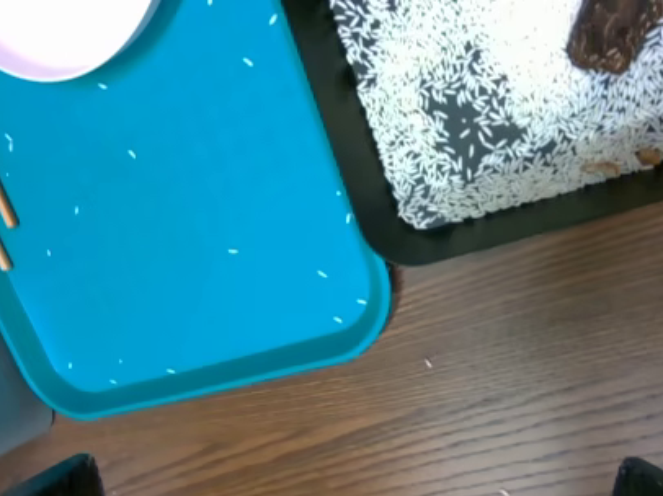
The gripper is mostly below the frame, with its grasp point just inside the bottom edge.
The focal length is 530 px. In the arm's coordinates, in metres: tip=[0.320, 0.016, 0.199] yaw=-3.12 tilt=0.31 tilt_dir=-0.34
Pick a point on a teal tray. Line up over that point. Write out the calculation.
Teal tray: at (198, 194)
Where the gripper would land: (464, 249)
Gap right in the picture ≈ -0.161 m
Gap up in the picture ≈ 0.018 m
Picture right, in the arm's axes = (cos(yaw), sin(yaw)) = (cos(-3.12), sin(-3.12)) = (-1.000, -0.022)
Picture up, in the arm's axes = (-sin(yaw), cos(yaw)) = (0.022, -1.000)
Move = gap right * picture right + gap up * picture up = -0.161 * (-1.000, -0.022) + 0.018 * (0.022, -1.000) = (0.161, -0.014) m
Goal = tip + move = (0.320, 0.016) + (0.161, -0.014) = (0.481, 0.002) m
Length of the move = sqrt(0.161^2 + (-0.014)^2) = 0.162 m
Lined up to begin with (within 0.02 m)? 0.162 >= 0.02, so no
